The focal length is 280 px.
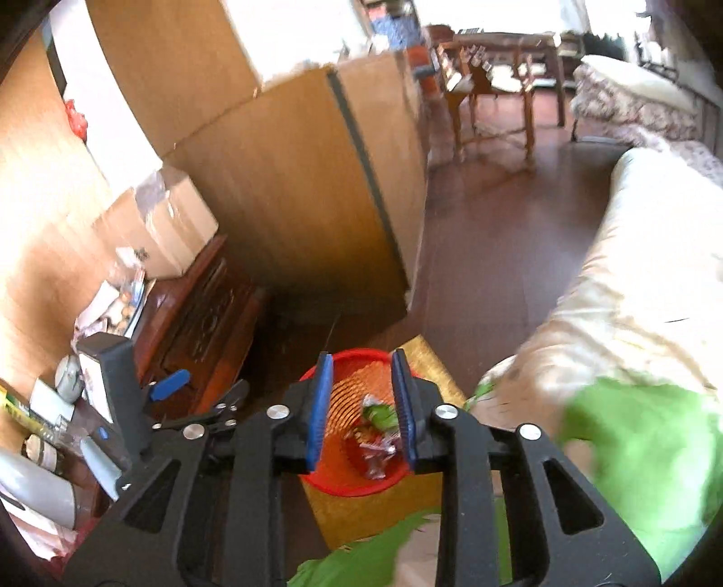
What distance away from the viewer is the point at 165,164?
567mm

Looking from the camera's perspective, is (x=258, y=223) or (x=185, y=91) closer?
(x=185, y=91)

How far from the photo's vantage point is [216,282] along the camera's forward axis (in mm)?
655

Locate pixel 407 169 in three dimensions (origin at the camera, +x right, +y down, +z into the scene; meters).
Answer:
(0.142, -0.382, 0.820)

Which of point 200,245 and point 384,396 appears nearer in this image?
point 384,396

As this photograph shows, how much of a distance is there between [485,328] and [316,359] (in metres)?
0.515

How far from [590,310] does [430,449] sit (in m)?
0.174

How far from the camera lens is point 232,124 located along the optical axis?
471mm

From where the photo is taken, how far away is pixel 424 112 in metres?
1.367

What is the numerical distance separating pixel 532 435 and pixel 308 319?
0.940 metres

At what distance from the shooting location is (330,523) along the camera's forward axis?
1.230 feet

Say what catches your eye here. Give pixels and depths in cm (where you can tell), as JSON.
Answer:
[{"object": "green wrapper", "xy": [382, 413], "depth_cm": 42.8}, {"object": "basket", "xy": [357, 486]}]

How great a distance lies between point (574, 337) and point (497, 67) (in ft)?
5.463

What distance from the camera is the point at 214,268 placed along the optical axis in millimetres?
652

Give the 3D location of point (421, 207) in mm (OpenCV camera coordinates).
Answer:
(235, -324, 1061)

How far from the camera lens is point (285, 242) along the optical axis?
72.4 centimetres

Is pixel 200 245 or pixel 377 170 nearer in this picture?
pixel 377 170

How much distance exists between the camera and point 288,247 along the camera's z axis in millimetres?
735
